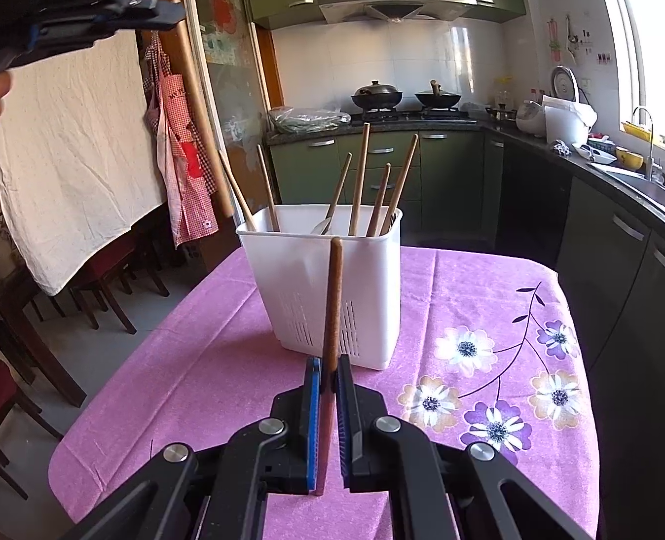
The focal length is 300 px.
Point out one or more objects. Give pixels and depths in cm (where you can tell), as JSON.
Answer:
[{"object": "worktop", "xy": [449, 284], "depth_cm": 41.5}, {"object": "holder", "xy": [319, 284]}, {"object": "darker brown chopstick", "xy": [333, 305]}]

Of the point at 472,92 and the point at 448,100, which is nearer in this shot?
the point at 448,100

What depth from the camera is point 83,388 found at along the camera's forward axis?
1.205 m

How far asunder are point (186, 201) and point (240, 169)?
1.062 ft

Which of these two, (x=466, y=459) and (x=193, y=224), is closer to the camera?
(x=466, y=459)

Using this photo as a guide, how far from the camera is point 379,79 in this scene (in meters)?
1.854

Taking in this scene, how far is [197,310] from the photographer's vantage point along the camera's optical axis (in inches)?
17.61

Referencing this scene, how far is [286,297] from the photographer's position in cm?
29.4

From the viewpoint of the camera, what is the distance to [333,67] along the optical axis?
1842 mm

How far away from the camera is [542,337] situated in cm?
30.1

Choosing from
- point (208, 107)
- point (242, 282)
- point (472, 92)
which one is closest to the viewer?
point (242, 282)

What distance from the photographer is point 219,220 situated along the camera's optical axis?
1344 millimetres

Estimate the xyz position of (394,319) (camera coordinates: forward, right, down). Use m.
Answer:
(0.289, 0.061, 0.048)

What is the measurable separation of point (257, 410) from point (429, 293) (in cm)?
26.9

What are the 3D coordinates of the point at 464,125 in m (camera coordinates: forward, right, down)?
(1.506, 0.764, -0.850)

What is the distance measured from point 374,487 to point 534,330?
1.147ft

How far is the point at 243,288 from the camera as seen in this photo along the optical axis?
0.481m

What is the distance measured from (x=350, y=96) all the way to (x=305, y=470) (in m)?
2.290
